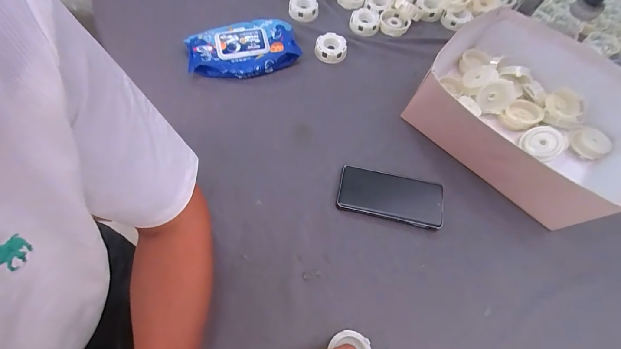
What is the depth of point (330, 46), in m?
0.512
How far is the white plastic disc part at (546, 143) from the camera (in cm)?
44.6
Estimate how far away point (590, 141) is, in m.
0.445
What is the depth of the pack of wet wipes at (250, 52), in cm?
49.7
